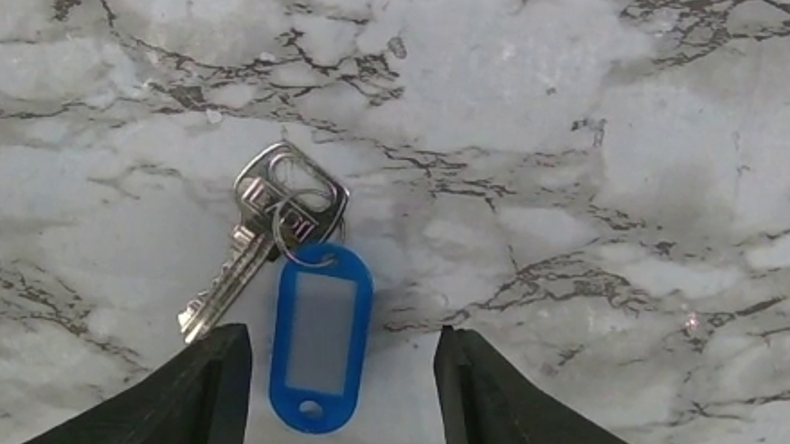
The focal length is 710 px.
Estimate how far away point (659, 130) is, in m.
0.170
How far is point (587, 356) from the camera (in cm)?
18.3
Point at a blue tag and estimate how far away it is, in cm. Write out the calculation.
Location: (324, 299)
Opposite edges: (312, 433), (330, 243)
Apparent size = sqrt((330 - 312)^2 + (433 - 243)^2) = 191 px
True size ≈ 4.9 cm
Distance = focal length * true size / apparent size = 710 * 4.9 / 191 = 18.2 cm
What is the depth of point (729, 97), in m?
0.170
